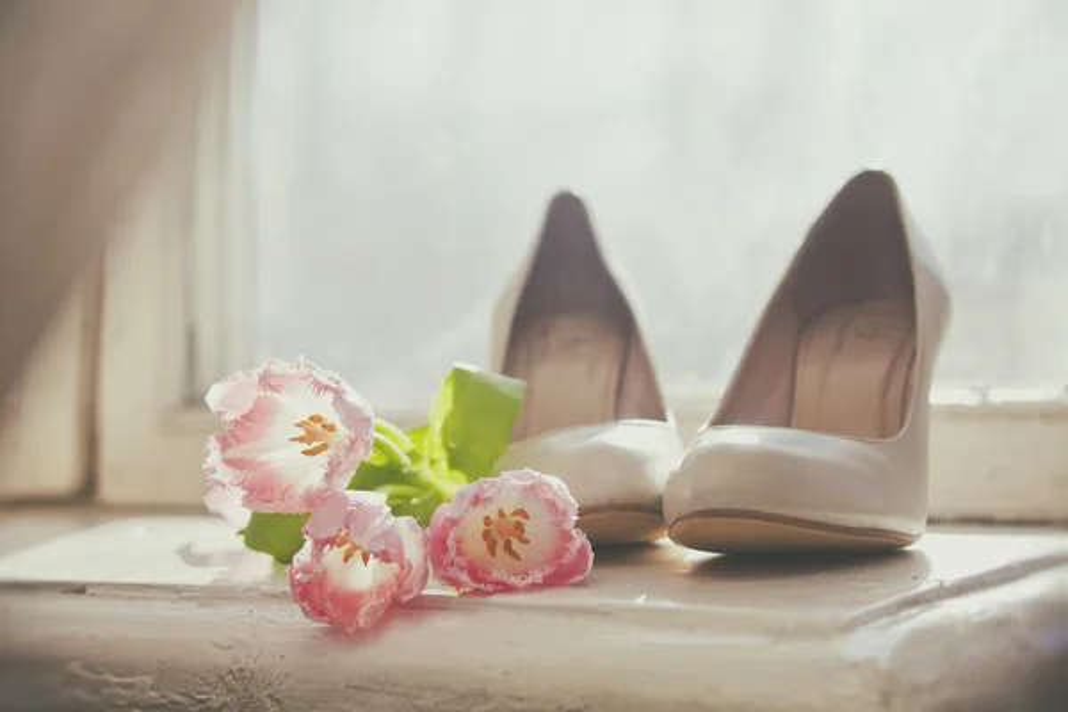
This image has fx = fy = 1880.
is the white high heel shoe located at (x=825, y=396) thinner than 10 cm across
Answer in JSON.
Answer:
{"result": true}
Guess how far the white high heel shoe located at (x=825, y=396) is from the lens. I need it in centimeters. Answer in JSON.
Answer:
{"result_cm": 63.1}
